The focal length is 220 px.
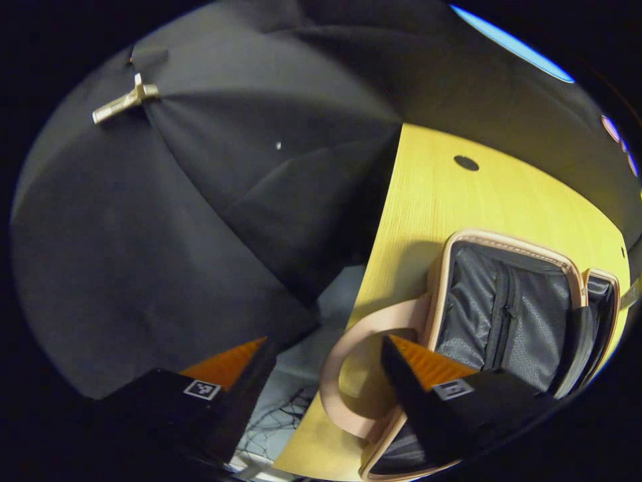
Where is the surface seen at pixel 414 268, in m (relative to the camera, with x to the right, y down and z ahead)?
(0.098, 0.033, 0.209)

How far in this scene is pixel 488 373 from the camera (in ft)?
0.186

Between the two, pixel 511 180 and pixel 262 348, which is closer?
pixel 262 348

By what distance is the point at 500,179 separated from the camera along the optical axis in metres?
0.291

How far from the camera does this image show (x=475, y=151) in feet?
1.143

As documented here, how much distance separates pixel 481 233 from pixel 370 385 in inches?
6.88

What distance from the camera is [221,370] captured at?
82 millimetres

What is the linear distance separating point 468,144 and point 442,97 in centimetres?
14.2

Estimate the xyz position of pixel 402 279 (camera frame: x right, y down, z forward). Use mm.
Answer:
(81, 44, 204)

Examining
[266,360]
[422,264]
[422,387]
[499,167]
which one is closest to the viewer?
[422,387]

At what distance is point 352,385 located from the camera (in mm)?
137

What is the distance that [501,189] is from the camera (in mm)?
275

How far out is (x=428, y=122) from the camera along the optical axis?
1.301 ft

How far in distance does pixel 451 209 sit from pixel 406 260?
0.394 ft

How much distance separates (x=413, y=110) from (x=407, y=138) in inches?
4.35

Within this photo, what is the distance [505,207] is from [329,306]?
674 millimetres

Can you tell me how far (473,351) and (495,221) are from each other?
0.724 ft

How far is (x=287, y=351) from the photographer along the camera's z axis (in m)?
0.703

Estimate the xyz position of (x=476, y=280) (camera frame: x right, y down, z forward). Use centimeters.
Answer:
(13.4, 3.8, 14.9)

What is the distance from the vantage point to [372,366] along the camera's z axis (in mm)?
148

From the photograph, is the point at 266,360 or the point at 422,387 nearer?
the point at 422,387

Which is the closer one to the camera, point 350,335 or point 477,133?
point 350,335

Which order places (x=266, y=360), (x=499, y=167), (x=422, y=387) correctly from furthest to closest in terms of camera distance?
(x=499, y=167)
(x=266, y=360)
(x=422, y=387)
